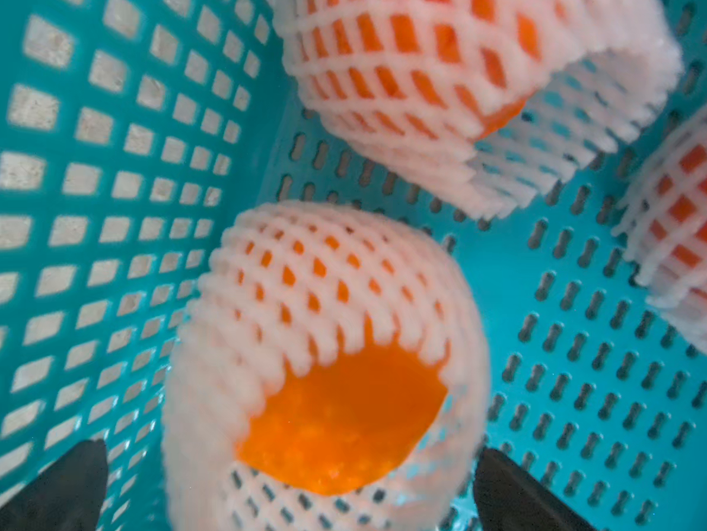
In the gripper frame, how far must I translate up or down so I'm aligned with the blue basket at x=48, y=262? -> You'd move 4.5 centimetres up.
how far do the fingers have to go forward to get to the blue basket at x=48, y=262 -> Close to 0.7 centimetres.
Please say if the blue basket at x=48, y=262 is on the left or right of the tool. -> My answer: left.
